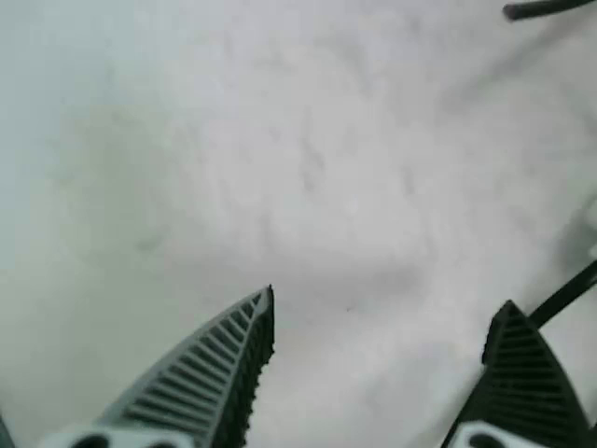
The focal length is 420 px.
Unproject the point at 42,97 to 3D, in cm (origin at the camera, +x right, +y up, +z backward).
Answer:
(-11.2, 5.6, -18.5)

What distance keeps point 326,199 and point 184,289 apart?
68 millimetres

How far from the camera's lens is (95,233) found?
0.180m

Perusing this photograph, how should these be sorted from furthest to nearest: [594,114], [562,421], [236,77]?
1. [236,77]
2. [594,114]
3. [562,421]

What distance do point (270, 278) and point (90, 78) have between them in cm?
11.4

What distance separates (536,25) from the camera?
13.6 cm

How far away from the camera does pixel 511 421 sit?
0.081 m

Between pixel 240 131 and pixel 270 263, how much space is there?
0.052 metres

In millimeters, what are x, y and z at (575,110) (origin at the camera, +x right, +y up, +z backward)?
(87, 36, -134)

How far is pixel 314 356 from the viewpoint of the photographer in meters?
0.157

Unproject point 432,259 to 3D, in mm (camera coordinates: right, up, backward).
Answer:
(46, -12, -146)

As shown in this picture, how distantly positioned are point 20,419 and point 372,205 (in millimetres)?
187

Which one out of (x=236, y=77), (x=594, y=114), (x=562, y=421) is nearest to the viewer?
(x=562, y=421)

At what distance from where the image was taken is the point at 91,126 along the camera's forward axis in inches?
7.03

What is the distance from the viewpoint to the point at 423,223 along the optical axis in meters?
0.146

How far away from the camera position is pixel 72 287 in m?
0.183

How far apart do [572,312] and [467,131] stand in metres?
0.067

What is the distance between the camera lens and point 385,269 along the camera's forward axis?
0.492ft

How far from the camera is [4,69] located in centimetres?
18.9

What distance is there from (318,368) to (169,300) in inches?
2.59

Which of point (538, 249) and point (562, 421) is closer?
point (562, 421)

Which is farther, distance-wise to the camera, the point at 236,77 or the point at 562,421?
the point at 236,77
